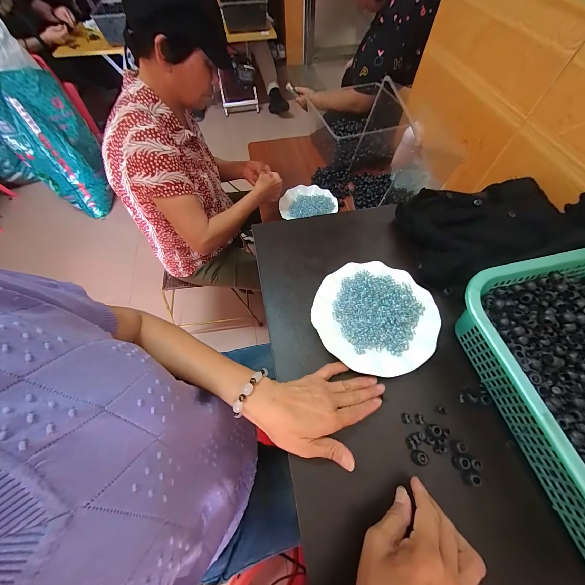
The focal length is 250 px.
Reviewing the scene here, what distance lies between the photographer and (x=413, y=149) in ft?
2.50

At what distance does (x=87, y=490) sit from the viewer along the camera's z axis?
6.39 inches

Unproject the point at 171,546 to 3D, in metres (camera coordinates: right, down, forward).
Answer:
(-0.090, 0.188, 0.185)

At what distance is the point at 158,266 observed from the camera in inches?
77.28

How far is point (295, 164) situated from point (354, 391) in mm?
955

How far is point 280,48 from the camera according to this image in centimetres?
214.3

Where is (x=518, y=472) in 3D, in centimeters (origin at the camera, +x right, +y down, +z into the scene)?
(27.5, 22.0, 30.6)

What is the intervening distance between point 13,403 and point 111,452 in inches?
2.64

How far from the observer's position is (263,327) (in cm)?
115.2

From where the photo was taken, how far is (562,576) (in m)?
0.27

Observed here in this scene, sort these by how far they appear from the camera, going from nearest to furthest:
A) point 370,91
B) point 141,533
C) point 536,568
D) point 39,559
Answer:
1. point 39,559
2. point 141,533
3. point 536,568
4. point 370,91

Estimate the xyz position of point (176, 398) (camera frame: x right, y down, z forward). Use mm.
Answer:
(-107, 98, 233)

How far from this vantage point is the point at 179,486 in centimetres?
21.0

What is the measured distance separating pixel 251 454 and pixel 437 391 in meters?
0.29

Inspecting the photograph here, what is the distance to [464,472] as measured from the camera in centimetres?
30.3

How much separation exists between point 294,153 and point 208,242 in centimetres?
59.7

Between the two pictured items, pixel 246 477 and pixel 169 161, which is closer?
pixel 246 477

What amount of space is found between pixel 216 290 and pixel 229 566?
856 millimetres

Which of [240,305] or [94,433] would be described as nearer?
[94,433]

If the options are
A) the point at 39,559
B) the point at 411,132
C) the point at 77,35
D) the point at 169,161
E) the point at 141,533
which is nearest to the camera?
the point at 39,559

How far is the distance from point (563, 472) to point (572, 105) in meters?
0.59

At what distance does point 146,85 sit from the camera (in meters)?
0.56

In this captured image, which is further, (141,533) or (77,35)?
(77,35)
